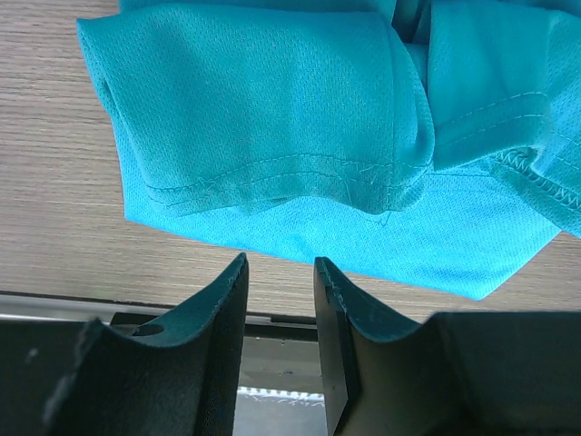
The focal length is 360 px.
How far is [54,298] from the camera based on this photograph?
29.6 centimetres

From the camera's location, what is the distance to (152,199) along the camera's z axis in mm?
151

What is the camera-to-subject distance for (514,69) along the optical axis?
111 millimetres

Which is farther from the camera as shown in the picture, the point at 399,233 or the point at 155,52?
the point at 399,233

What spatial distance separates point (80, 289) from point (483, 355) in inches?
12.36

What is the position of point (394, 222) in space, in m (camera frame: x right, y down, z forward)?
(0.054, 0.002, 0.186)

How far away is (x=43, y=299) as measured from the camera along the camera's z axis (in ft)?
0.97

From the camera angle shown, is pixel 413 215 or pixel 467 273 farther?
pixel 467 273

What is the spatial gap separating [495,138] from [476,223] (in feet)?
0.27

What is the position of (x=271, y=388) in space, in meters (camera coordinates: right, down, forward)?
(-0.021, 0.179, 0.377)

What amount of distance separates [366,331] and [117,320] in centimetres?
28.5

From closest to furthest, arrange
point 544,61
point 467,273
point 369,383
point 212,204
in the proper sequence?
point 369,383
point 544,61
point 212,204
point 467,273

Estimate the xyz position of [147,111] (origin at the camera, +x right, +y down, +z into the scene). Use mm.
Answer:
(-51, -39, 126)

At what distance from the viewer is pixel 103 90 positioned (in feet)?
0.42

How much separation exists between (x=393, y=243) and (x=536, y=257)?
0.10 metres

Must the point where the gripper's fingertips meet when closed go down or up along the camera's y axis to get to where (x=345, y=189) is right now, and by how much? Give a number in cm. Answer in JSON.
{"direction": "up", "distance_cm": 2.9}

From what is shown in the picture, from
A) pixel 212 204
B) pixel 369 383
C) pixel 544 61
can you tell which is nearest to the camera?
pixel 369 383

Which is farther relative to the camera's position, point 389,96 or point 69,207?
point 69,207

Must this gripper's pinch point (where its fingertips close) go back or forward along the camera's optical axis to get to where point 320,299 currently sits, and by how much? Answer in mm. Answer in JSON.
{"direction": "back", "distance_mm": 34}

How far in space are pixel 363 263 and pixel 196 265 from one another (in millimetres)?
116

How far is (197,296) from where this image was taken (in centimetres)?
10.4

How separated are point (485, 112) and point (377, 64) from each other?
38mm

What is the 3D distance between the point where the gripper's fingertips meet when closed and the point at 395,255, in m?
0.08

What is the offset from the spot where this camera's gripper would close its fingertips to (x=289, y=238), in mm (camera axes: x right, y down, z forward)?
(2, -8, 51)

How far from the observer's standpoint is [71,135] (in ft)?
0.60

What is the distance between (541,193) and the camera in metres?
0.14

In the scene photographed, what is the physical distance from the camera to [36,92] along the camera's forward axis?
0.17m
